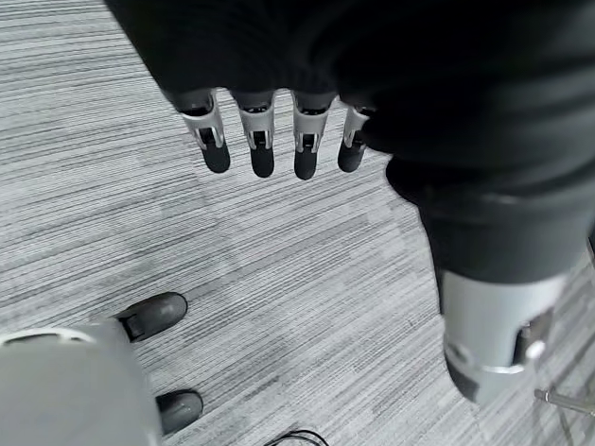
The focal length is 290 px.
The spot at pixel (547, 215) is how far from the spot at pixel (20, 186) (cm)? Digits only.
71.4

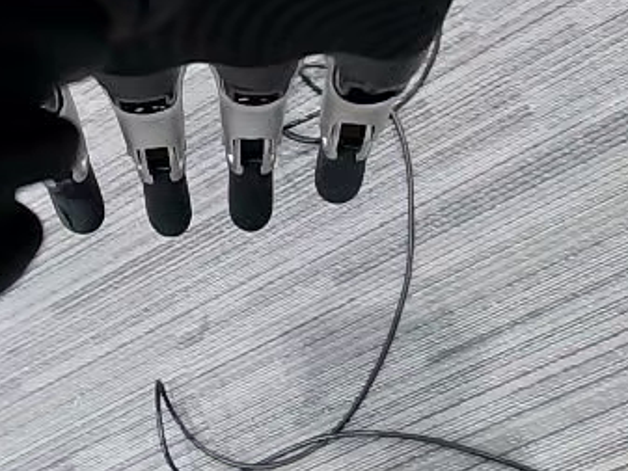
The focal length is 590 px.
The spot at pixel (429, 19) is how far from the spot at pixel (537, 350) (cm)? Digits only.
58.5

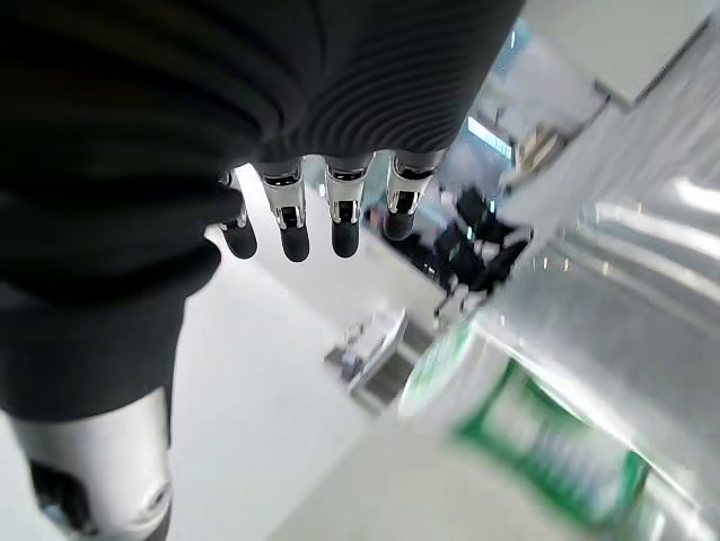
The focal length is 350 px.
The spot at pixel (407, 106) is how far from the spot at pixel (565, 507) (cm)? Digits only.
16.0

